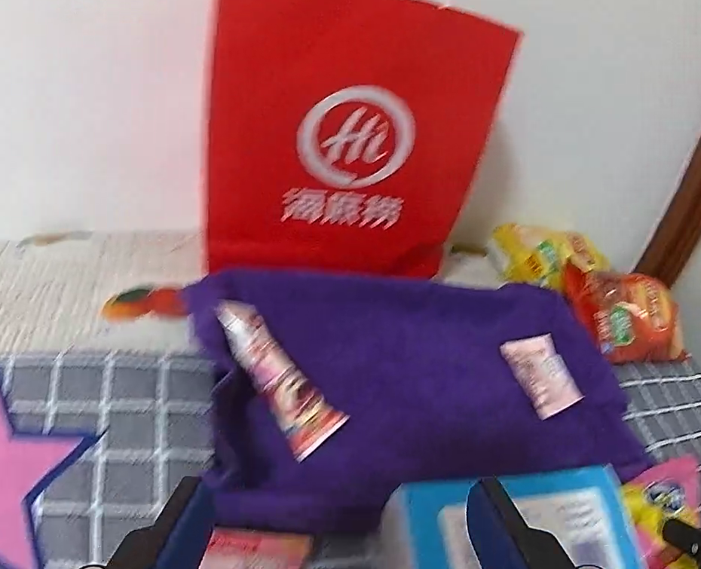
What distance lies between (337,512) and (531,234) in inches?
15.56

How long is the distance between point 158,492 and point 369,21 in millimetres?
336

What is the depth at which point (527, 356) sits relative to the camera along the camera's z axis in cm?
39.1

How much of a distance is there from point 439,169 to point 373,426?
21.1cm

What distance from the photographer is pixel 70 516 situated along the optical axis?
21.6 centimetres

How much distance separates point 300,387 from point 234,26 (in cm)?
24.9

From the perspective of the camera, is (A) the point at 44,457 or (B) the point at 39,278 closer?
(A) the point at 44,457

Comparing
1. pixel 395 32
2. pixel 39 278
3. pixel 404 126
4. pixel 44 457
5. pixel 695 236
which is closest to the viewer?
pixel 44 457

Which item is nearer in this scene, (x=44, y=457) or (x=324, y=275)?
(x=44, y=457)

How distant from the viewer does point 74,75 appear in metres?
0.347

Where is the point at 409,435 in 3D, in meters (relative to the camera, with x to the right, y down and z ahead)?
(0.043, 0.107, 0.317)

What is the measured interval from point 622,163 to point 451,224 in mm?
350

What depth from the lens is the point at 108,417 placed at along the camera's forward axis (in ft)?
0.907

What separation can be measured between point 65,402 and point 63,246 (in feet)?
0.692

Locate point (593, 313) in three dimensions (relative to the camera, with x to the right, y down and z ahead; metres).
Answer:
(0.247, 0.022, 0.427)

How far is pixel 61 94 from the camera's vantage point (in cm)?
35.2

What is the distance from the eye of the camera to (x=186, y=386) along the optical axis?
31.2cm

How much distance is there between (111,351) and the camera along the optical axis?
319 mm

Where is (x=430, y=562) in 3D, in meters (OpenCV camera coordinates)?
(0.040, 0.133, 0.193)

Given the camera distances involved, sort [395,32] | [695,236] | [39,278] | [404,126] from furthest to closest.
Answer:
[695,236]
[39,278]
[404,126]
[395,32]

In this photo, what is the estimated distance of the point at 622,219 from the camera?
630 millimetres

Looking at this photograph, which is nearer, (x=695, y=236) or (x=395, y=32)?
(x=395, y=32)

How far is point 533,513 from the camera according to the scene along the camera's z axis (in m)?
0.222
